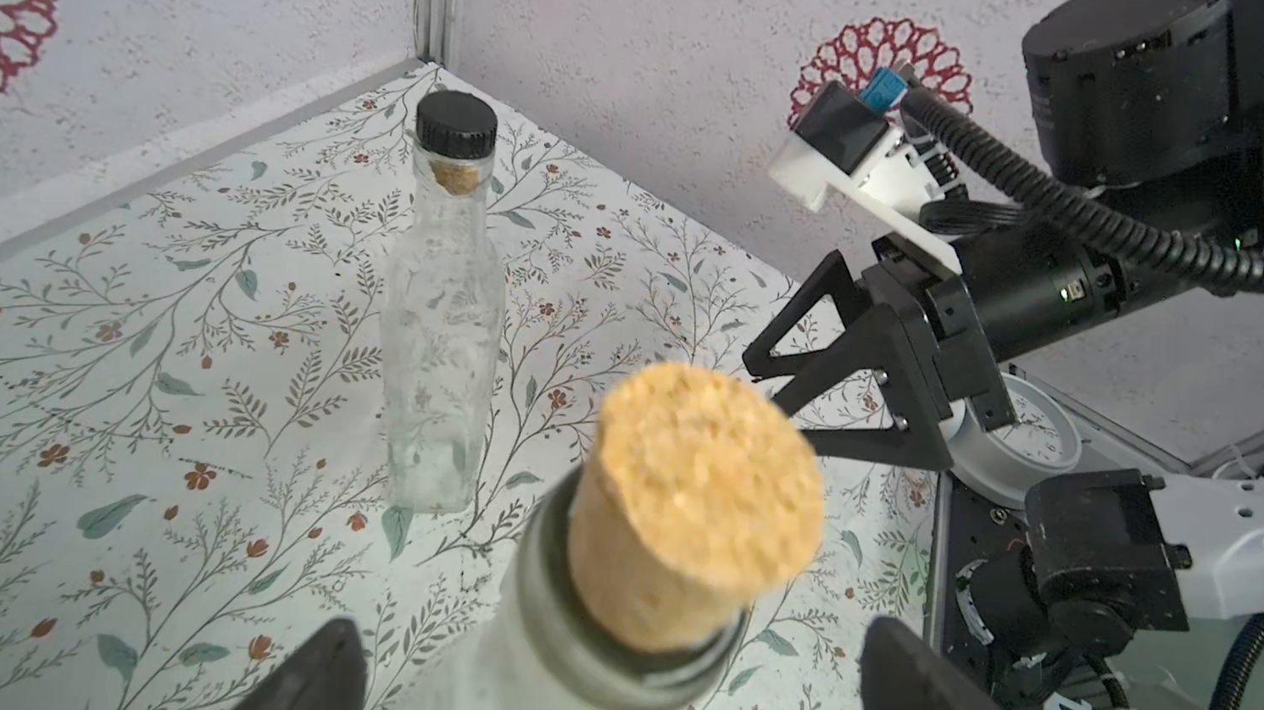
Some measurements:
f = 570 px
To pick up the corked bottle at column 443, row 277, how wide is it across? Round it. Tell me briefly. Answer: 5 cm, roughly.
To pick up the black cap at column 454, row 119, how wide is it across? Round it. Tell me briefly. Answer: 3 cm, roughly.
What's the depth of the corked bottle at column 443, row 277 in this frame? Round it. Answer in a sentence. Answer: I'd estimate 24 cm.
